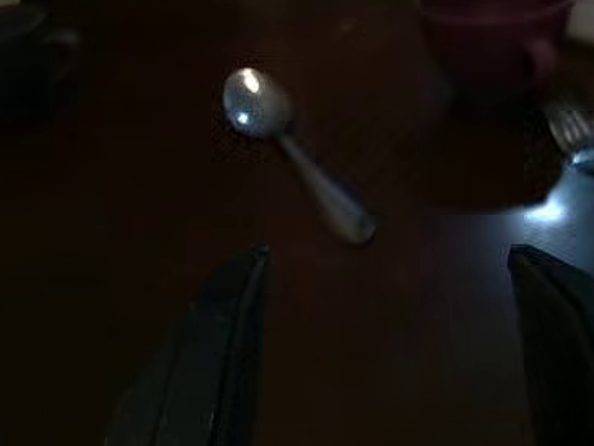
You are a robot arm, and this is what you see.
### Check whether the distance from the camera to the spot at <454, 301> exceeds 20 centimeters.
Yes.

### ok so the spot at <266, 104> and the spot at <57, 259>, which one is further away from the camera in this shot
spot at <266, 104>

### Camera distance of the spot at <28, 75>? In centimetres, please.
47.7

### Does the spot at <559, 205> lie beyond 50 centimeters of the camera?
No.

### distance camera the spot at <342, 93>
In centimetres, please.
44.9

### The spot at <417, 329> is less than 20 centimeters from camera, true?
No.

